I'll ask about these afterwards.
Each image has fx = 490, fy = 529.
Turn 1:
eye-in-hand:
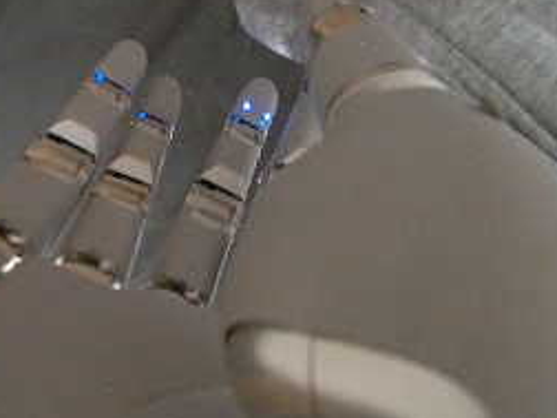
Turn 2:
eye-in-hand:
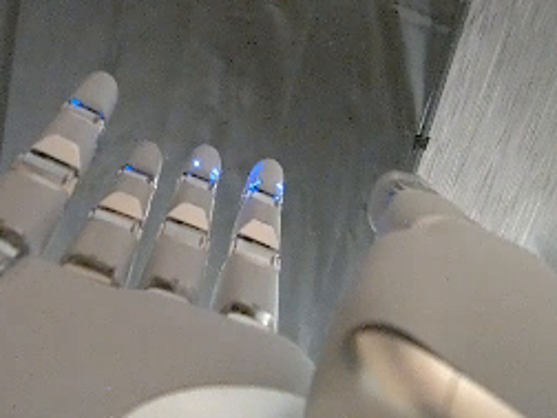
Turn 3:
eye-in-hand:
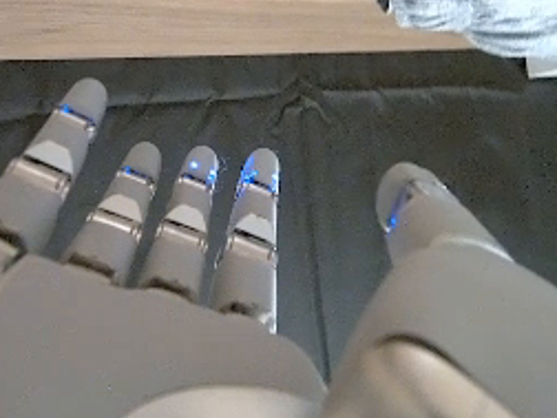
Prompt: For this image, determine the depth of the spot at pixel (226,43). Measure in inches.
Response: 20.4 inches

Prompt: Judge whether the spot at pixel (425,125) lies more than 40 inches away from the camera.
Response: No

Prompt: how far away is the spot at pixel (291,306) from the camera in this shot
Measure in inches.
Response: 23.8 inches

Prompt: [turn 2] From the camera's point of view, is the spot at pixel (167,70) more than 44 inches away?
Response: No

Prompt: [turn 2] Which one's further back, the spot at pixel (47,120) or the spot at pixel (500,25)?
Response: The spot at pixel (500,25)

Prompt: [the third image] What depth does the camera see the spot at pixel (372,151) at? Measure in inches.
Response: 26.4 inches

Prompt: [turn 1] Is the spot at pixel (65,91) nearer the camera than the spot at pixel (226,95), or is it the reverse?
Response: The spot at pixel (65,91)

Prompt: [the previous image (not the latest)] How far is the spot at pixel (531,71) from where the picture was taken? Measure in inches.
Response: 66.8 inches

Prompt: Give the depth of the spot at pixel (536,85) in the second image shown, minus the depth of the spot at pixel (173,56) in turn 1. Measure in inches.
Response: 52.8 inches

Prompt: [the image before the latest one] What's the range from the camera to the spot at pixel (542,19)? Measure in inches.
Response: 65.4 inches

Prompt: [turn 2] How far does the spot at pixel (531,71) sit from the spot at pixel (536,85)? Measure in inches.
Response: 1.7 inches

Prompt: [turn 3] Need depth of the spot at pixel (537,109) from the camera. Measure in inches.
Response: 32.6 inches

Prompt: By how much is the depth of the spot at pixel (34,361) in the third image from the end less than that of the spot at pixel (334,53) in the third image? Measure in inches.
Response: 23.1 inches

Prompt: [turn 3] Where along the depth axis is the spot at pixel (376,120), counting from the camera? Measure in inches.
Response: 26.6 inches

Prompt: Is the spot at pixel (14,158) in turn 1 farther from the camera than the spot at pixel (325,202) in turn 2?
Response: No

